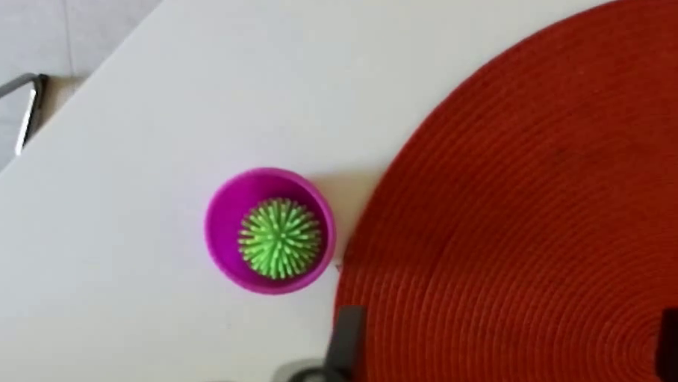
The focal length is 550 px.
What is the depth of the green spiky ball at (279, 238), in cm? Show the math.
Physical span ≈ 3.8 cm
Edges: (271, 278), (288, 199)
Apparent span = √((288 − 271)² + (278 − 199)²) = 81 px
Depth = focal length × physical span ÷ apparent span = 550 × 3.8 ÷ 81 = 25.8 cm
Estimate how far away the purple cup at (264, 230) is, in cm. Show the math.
Physical span ≈ 5.9 cm
Edges: (204, 230), (334, 230)
Apparent span = 334 − 204 = 130 px
Depth = focal length × physical span ÷ apparent span = 550 × 5.9 ÷ 130 = 25.0 cm
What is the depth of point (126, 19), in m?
0.923
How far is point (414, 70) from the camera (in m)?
0.266
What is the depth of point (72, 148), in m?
0.272
